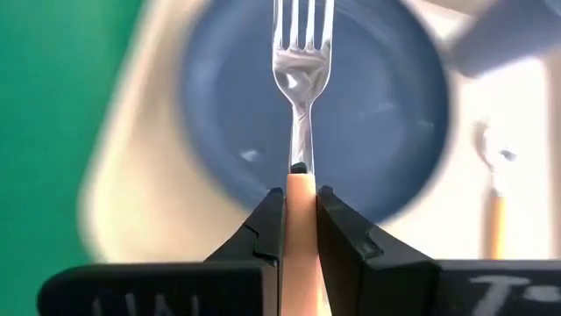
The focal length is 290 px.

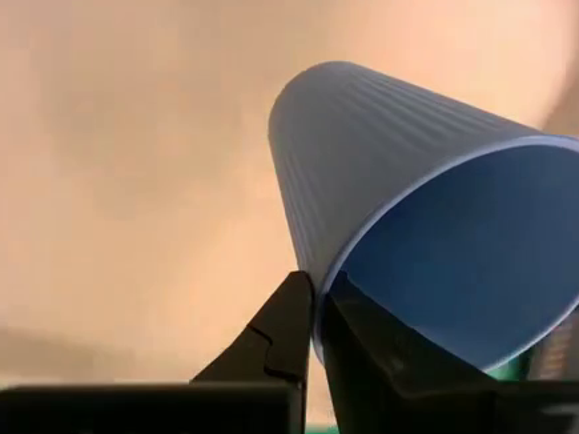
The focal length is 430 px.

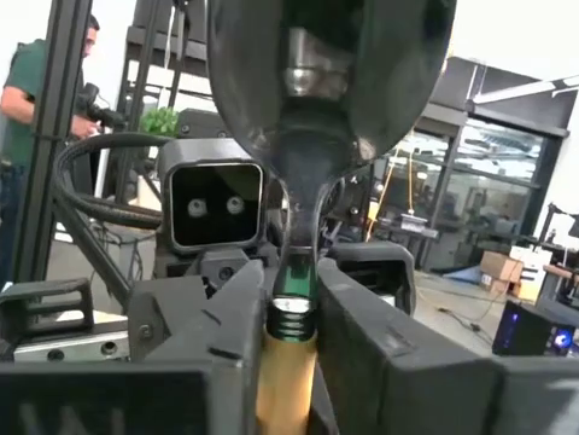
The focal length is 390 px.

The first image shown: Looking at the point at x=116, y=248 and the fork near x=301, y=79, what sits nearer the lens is the fork near x=301, y=79.
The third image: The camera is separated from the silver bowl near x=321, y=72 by 8.7cm.
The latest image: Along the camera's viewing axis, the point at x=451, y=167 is 429.1cm out.
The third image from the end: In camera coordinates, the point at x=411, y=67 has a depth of 28.8cm.
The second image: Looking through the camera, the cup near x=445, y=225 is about 15.5cm away.
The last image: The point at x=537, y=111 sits 429.9cm from the camera.
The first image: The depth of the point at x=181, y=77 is 24.6cm.
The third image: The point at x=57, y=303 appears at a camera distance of 16.3cm.
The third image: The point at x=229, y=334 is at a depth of 6.5cm.
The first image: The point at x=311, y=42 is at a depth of 11.5cm.
